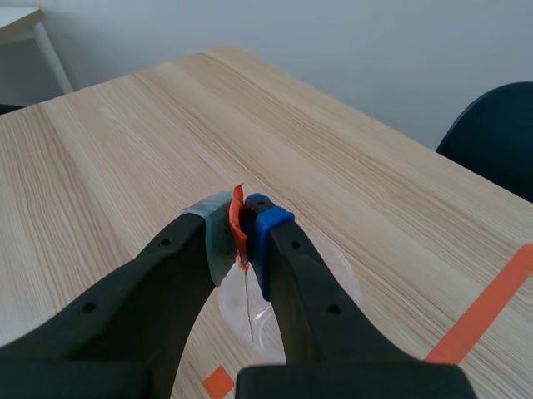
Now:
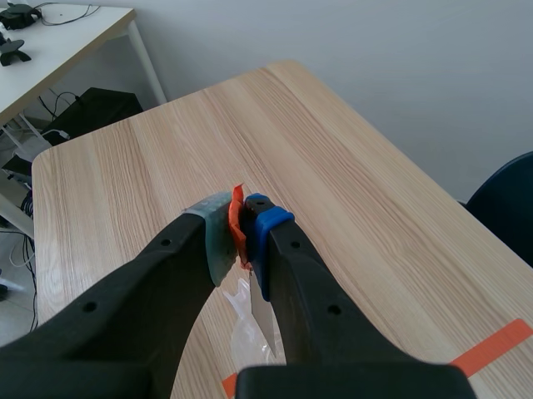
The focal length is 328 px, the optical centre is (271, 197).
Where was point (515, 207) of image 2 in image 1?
[482, 149]
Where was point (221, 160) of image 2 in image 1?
[164, 134]
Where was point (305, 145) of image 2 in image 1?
[259, 113]
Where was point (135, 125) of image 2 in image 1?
[48, 109]
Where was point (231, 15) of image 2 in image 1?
[156, 14]
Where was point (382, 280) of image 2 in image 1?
[377, 228]
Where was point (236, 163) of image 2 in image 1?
[183, 135]
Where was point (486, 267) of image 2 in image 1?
[477, 201]
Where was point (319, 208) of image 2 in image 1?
[288, 168]
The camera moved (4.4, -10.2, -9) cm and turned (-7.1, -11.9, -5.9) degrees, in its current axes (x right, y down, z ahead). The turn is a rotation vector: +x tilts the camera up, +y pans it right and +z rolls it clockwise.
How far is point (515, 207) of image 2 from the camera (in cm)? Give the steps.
Same point in image 1: (482, 149)
Lens distortion: small
With the camera's turn undone = (482, 149) rotated by (7.1, 11.9, 5.9) degrees = (610, 124)
Parallax in x = 610 − 515 = 95 px
Pixels from centre = 610 − 271 = 339 px
Depth = (focal length × move right − pixels from centre × move ahead) / parallax = (328 × 4.4 − 339 × (-9)) / 95 = (1443.2 − (-3051)) / 95 = 4494.2 / 95 = 47.3 cm
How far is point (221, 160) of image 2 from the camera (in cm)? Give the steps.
Same point in image 1: (164, 134)
Lens distortion: small
With the camera's turn undone = (164, 134) rotated by (7.1, 11.9, 5.9) degrees = (242, 87)
Parallax in y = 87 − 160 = -73 px
Pixels from centre = 87 − 197 = -110 px
Depth = (focal length × move down − pixels from centre × move ahead) / parallax = (328 × (-10.2) − (-110) × (-9)) / (-73) = (-3345.6 − 990) / (-73) = -4335.6 / (-73) = 59.4 cm
